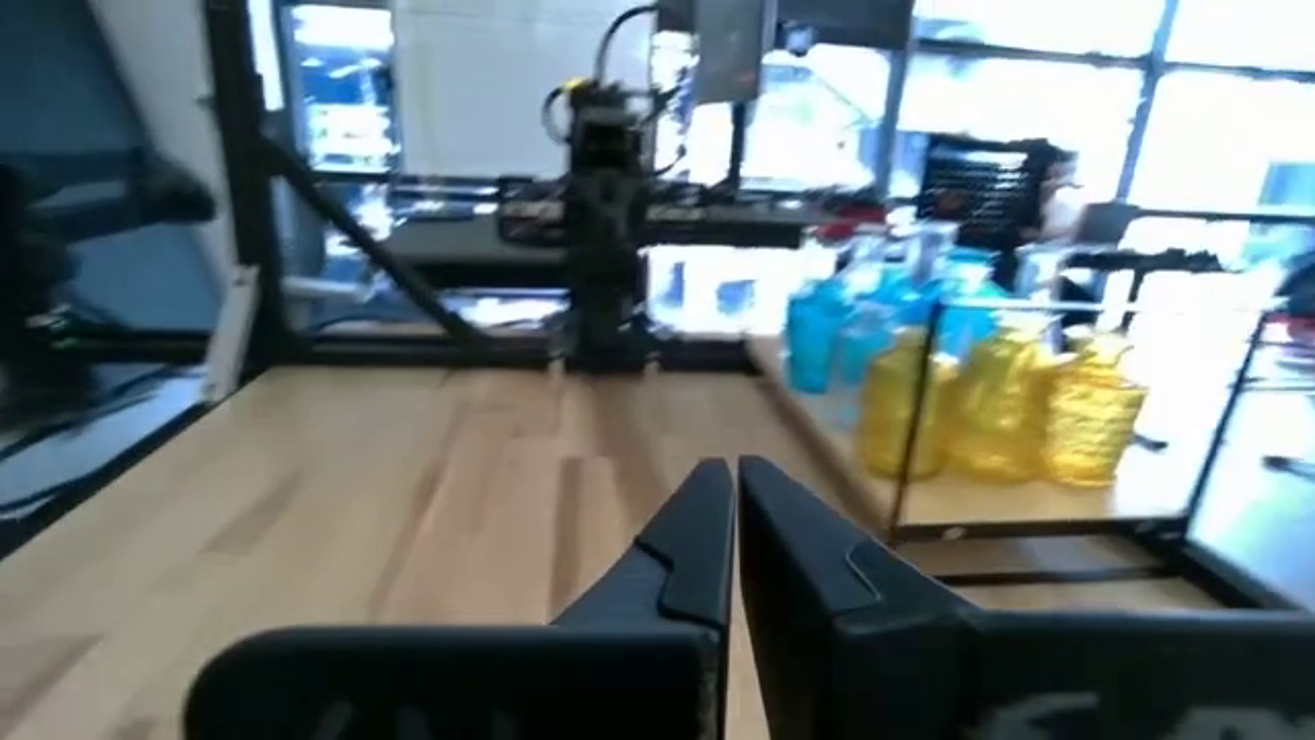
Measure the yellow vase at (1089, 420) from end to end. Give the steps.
Real size ≈ 10.4 cm
Edges: (1071, 484), (1115, 336)
Size in pixels = √((1115 - 1071)² + (484 - 336)²) = 154 px
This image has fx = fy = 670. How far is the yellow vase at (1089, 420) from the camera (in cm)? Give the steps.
Distance = focal length × real size / size in pixels = 670 × 10.4 / 154 = 45.2 cm
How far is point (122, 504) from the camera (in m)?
0.441
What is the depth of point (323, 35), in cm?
288.8
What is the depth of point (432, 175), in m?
3.090
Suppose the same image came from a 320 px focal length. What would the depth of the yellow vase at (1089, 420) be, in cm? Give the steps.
Distance = focal length × real size / size in pixels = 320 × 10.4 / 154 = 21.6 cm
